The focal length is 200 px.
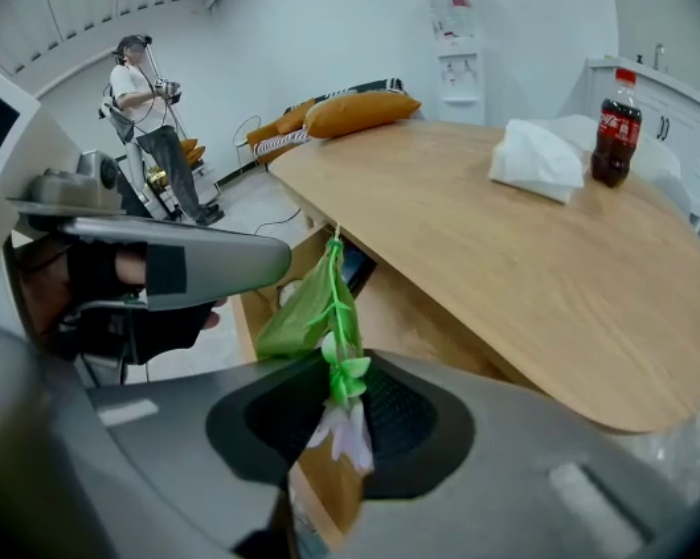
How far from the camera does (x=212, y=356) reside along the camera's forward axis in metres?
0.69

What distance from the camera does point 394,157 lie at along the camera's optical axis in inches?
12.06

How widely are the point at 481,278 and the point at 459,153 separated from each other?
26.3 centimetres

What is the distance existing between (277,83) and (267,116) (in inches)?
21.52

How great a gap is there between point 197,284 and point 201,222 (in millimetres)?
1911

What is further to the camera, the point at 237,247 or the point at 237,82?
the point at 237,82

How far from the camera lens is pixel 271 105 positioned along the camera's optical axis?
6.308 ft

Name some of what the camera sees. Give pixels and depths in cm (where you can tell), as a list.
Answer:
- artificial flower [328,308]: 10.5 cm
- person [146,116]

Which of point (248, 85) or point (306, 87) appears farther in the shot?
point (248, 85)

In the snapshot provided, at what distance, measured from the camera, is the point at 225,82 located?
1.66m

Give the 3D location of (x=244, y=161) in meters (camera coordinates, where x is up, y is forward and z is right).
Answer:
(1.729, 2.476, -1.600)

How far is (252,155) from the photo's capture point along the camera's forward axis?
250.3 cm

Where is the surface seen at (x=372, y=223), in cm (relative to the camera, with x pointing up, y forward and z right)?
(5.6, 19.5, 2.3)

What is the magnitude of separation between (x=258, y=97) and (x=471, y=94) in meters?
2.65

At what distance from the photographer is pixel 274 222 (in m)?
1.20

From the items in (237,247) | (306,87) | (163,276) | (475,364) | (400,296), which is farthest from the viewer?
(306,87)

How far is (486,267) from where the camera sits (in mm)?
130

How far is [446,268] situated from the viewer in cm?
13.9
